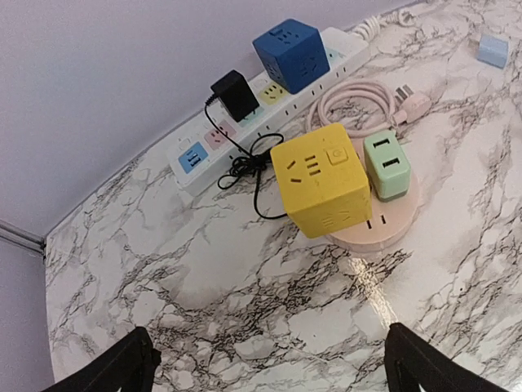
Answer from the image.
[request] If the blue cube at (290, 49) were stacked directly on top of the white power strip, which way would the blue cube at (290, 49) have to shift sideways in the image: left or right?
Options: right | left
[reply] left
[request] Which side of the blue cube at (290, 49) would I tap, right or left as seen in the image, to move it farther from the white power strip?
Options: left | right
[reply] left
[request] Which of the white power strip or the black adapter survives longer if the picture is cropped downward from its top?
Options: the white power strip | the black adapter
[reply] the white power strip
[request] Would a line sliding down from the top of the photo reach the white power strip before the blue cube at (290, 49)?
Options: no | yes
[reply] no
